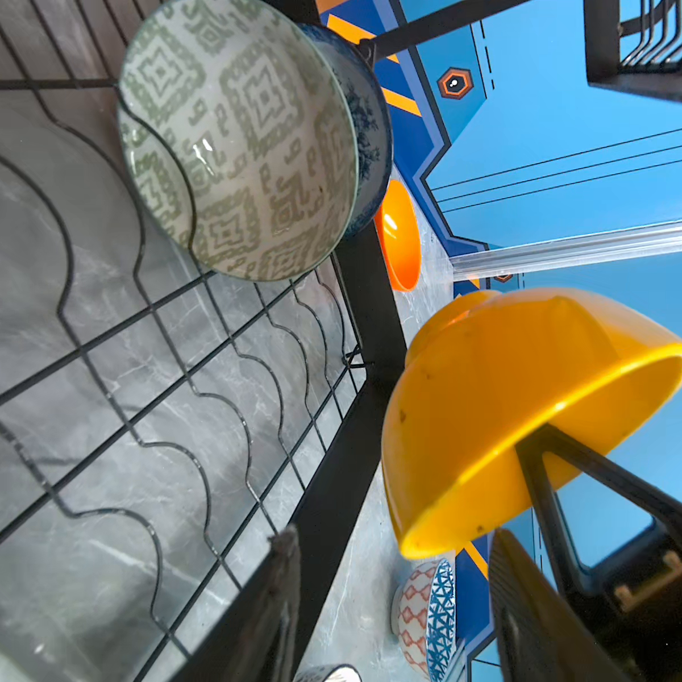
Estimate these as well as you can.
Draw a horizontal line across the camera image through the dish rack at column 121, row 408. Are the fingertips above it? no
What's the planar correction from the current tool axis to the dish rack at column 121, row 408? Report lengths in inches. left: 5.3 in, then down: 1.1 in
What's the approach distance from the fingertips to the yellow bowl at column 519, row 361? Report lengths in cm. ~2.5 cm
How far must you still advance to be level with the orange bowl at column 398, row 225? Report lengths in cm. ~39.7 cm
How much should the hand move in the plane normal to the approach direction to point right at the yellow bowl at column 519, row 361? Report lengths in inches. right: 1.3 in, then up: 1.5 in
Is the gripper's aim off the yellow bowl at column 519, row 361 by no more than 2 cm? no
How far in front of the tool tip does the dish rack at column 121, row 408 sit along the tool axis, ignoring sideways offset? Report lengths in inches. ~3.7 in
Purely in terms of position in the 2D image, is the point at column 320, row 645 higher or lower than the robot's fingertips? lower
